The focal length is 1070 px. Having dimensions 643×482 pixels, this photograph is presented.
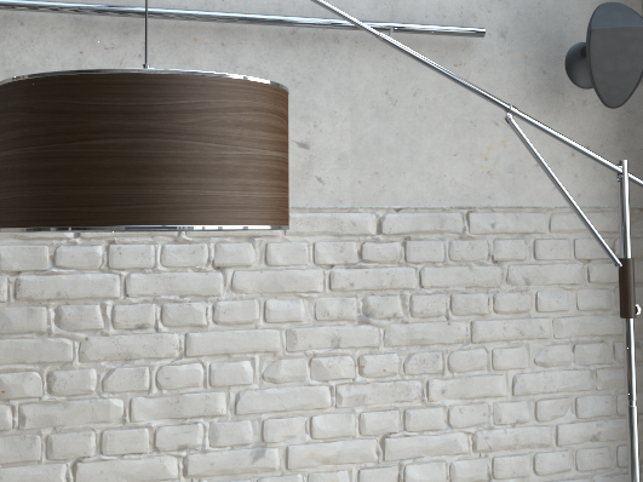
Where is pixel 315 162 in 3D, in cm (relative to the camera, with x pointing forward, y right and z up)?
(294, -2, 21)

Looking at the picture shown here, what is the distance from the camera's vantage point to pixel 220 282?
286 centimetres

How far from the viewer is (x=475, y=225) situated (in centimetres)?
309

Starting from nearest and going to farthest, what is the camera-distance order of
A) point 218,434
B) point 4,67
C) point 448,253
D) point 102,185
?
point 102,185 → point 4,67 → point 218,434 → point 448,253

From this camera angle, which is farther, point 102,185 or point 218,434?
point 218,434

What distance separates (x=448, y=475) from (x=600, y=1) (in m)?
1.48

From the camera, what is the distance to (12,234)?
2696 mm

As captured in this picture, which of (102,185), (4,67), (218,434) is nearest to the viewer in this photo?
(102,185)

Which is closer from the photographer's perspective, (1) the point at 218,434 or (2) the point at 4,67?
(2) the point at 4,67

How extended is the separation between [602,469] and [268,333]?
3.64 ft

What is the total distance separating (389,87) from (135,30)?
728 mm

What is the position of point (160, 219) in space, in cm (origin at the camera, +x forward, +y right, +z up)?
(181, -27, 4)

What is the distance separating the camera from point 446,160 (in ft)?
10.1

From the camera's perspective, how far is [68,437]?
2.74m

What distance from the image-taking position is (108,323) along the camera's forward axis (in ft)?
9.10

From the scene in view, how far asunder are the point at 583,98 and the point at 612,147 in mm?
175

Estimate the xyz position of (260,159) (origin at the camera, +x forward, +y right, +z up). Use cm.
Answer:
(193, -11, 15)

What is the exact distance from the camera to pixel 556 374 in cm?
318

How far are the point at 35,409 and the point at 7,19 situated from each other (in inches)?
38.3

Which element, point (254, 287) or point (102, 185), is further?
point (254, 287)

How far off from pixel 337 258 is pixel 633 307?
0.80m

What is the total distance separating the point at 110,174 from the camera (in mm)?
1800

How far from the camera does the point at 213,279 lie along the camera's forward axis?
2853 millimetres
